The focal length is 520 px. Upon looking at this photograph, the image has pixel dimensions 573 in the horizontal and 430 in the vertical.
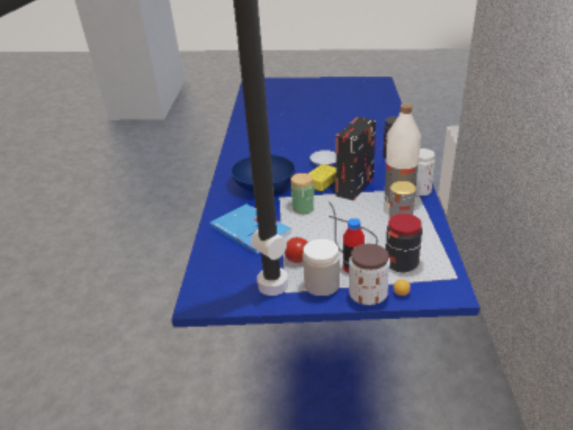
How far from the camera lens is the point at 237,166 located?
1670mm

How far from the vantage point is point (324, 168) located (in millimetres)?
1655

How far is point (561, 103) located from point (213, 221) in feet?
3.459

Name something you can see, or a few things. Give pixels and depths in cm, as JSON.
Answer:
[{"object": "jar", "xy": [368, 274], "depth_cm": 111.6}, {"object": "box", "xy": [354, 157], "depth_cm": 147.5}, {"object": "book", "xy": [243, 225], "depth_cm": 144.9}]

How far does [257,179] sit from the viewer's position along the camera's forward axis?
1.074 metres

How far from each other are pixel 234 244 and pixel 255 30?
622 millimetres

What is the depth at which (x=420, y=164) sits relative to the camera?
4.905 feet

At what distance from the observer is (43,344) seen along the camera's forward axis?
228.8cm

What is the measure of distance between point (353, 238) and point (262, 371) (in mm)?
1050

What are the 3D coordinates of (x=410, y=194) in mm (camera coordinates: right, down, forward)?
(326, -54, 1347)

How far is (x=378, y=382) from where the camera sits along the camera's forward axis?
1.965m

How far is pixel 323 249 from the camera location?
117.5cm

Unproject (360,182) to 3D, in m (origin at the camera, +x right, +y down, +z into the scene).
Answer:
(0.225, -0.098, 1.565)

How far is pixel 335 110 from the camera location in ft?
7.054
